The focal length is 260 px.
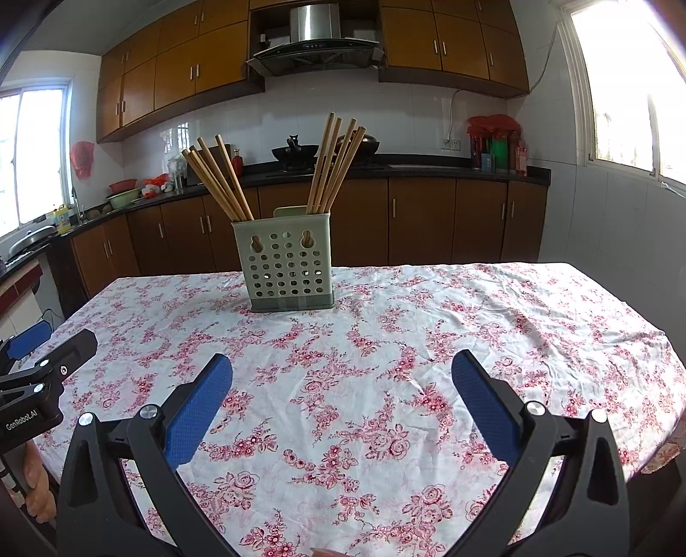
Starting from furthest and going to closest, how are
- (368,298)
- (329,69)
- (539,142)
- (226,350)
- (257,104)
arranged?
(257,104)
(329,69)
(539,142)
(368,298)
(226,350)

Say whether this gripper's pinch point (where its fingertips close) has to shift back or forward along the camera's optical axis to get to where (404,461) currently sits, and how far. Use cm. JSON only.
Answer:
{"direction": "forward", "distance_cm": 4.4}

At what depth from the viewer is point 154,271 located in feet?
5.503

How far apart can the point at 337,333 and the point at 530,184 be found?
1.778 m

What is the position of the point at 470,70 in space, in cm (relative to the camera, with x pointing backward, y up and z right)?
(-123.3, 143.4, 88.0)

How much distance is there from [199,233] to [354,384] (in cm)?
165.9

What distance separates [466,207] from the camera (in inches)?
57.67

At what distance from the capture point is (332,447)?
0.627 feet

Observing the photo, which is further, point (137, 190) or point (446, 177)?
point (137, 190)

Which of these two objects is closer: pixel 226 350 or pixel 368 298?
pixel 226 350

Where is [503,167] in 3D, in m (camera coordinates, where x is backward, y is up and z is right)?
(-1.626, 0.846, 1.228)

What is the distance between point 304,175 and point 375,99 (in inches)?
37.37

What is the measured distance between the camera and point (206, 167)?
27.1cm

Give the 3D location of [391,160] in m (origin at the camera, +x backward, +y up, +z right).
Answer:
(-1.886, 0.909, 0.376)

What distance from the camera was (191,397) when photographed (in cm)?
7.5

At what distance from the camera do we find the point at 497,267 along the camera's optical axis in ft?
1.670

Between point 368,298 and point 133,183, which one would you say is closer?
point 368,298

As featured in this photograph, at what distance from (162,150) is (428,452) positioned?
273.7cm

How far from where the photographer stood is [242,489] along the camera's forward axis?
0.148 meters

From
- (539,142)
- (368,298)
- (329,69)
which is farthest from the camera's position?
(329,69)

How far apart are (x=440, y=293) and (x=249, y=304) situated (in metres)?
0.317

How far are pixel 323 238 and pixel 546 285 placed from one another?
452mm

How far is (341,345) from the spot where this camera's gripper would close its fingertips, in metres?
0.191

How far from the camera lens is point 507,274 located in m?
0.472

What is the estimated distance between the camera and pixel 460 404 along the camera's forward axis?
217mm

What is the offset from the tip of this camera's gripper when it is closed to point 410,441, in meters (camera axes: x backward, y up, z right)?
(-0.061, -0.103, 0.057)

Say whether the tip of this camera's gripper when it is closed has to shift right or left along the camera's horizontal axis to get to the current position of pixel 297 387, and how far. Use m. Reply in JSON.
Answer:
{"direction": "left", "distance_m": 0.048}
